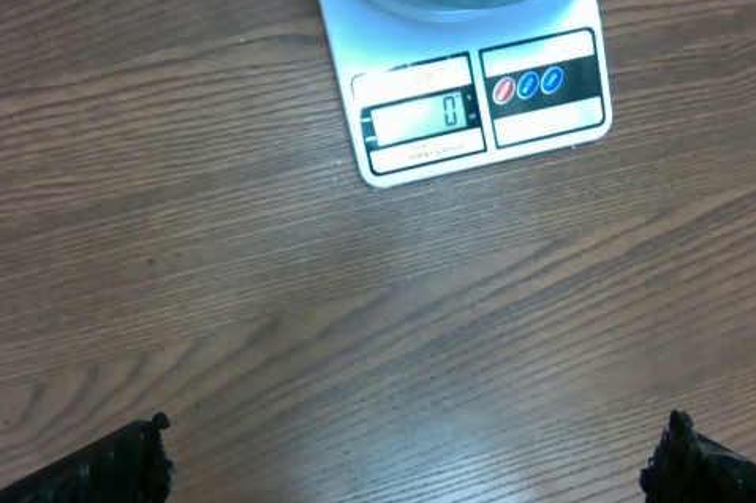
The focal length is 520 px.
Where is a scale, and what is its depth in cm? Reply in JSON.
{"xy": [475, 89], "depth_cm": 29.0}
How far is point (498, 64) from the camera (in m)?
0.29
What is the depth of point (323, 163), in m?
0.30
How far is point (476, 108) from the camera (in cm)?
29.3
